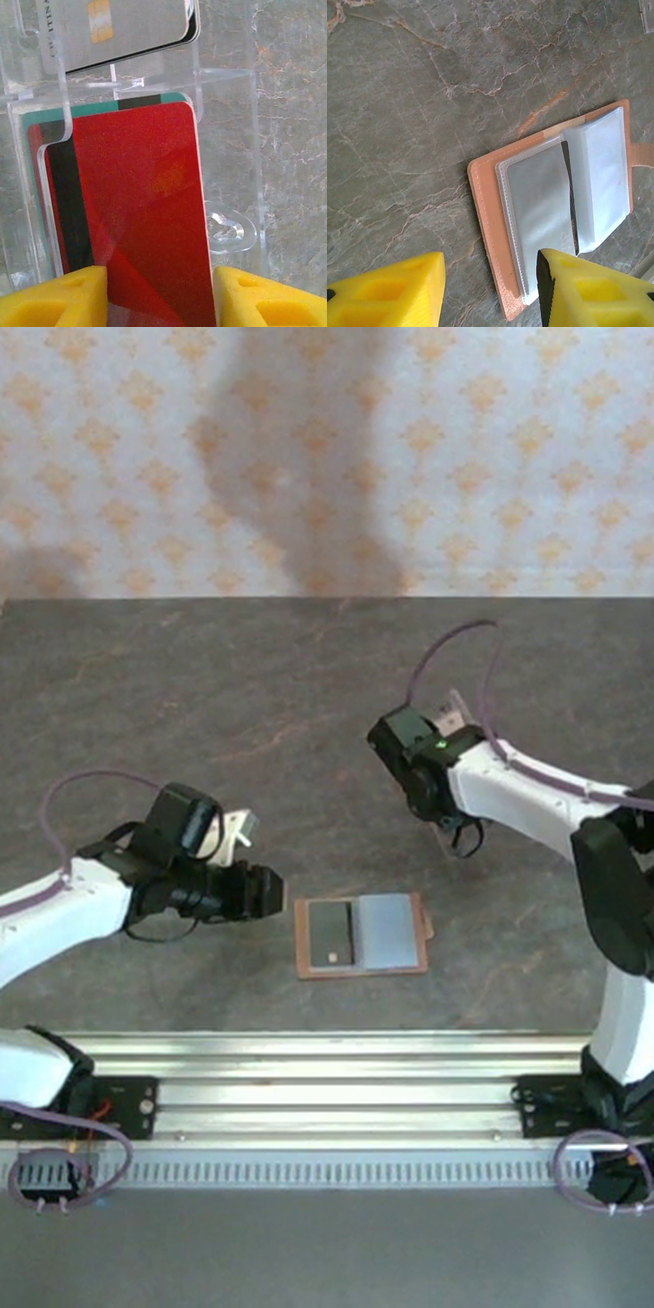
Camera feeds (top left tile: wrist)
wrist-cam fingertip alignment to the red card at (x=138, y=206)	0.007 meters left; 0.025 meters up
